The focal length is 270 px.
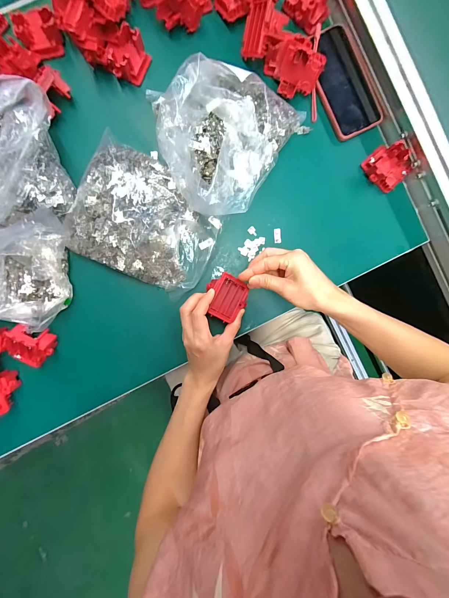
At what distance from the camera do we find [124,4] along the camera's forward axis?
1.275 ft

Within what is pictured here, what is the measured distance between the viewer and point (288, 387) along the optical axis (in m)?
0.341

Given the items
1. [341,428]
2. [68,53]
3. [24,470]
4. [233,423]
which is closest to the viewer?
[341,428]

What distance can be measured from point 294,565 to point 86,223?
1.384ft

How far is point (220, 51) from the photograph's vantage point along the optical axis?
16.95 inches

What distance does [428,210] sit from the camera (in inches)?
17.30

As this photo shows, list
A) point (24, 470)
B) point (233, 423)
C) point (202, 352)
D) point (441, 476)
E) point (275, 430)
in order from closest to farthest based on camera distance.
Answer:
point (441, 476)
point (275, 430)
point (233, 423)
point (202, 352)
point (24, 470)

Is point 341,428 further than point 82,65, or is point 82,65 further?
point 82,65

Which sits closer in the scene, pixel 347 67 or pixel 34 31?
pixel 34 31

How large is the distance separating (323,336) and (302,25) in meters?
0.527

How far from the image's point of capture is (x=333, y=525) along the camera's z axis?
0.173 metres

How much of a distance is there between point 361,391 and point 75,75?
1.951 ft

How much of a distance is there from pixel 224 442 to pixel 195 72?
444 millimetres

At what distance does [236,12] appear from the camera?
1.336 ft

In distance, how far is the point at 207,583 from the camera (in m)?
0.193

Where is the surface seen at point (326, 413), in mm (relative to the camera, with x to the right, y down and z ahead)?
(99, 112, 265)

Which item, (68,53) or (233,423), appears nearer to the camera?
(233,423)

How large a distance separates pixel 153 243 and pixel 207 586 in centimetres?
37.7

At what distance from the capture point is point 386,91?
1.360ft

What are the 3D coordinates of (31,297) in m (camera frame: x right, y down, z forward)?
(-0.291, -0.002, 0.407)

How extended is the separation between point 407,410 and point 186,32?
1.947 ft

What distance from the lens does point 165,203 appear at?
406 mm

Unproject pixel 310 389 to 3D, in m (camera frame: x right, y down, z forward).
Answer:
(0.100, 0.105, 0.313)
